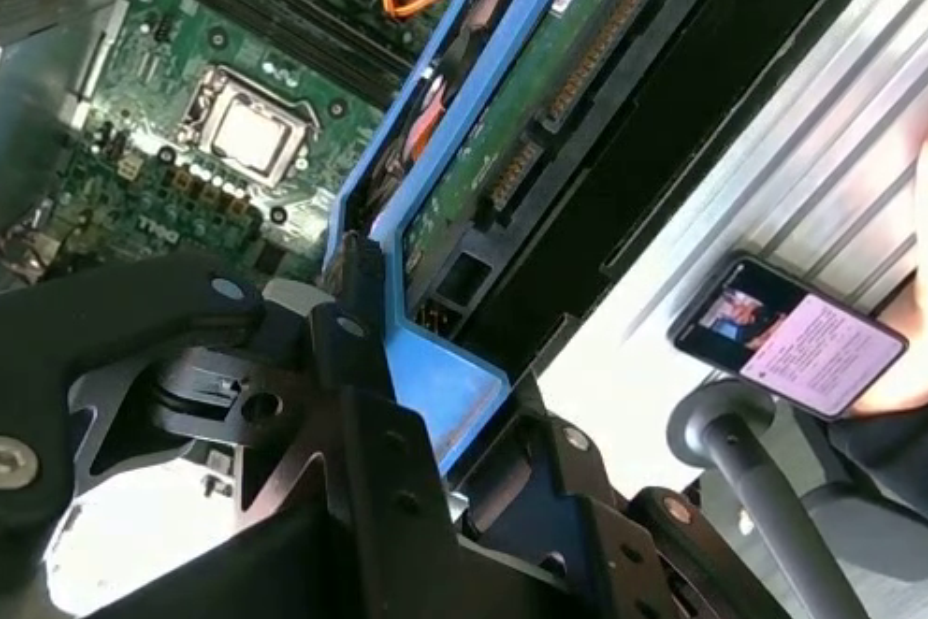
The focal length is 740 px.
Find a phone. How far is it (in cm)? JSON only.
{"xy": [766, 328], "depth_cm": 51.0}
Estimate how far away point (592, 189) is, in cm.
12.6
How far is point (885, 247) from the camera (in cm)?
49.3
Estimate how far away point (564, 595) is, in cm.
9.0
